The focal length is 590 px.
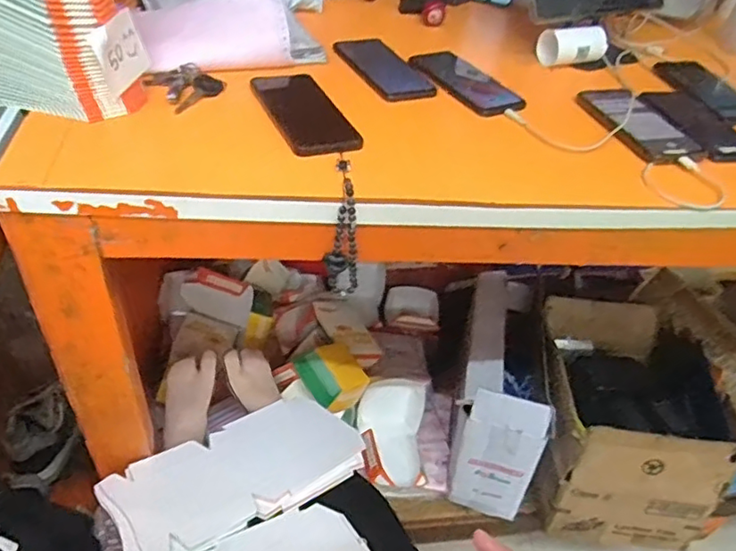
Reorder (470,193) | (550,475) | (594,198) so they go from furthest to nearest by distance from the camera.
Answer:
(550,475) > (470,193) > (594,198)

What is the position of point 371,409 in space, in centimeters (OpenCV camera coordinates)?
(0.7, 27.4, 119.1)

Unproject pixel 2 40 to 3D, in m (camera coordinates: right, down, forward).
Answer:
(-0.339, -0.217, 0.543)

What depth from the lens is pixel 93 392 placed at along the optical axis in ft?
2.320

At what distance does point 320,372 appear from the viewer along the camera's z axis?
3.285 feet

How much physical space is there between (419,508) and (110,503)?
0.588m

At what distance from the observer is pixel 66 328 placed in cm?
61.9

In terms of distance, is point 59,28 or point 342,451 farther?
point 342,451

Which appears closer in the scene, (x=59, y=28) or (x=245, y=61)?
(x=59, y=28)

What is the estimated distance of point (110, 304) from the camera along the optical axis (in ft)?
2.000

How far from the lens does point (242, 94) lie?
67.3cm

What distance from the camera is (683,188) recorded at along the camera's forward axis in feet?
2.095

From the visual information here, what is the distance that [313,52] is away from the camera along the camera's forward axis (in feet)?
2.550

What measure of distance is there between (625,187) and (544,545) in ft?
2.857

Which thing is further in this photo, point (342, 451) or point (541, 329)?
point (541, 329)

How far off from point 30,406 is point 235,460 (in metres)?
0.542

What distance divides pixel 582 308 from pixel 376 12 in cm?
70.8

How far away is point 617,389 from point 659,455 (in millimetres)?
184

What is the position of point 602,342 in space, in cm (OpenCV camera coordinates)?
(49.0, 14.2, 123.6)

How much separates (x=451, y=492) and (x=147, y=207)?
76.2 cm

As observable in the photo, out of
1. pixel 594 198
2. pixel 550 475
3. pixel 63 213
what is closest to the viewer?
pixel 63 213

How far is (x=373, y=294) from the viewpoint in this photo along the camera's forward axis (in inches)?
57.92

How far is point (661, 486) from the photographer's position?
94.4 centimetres
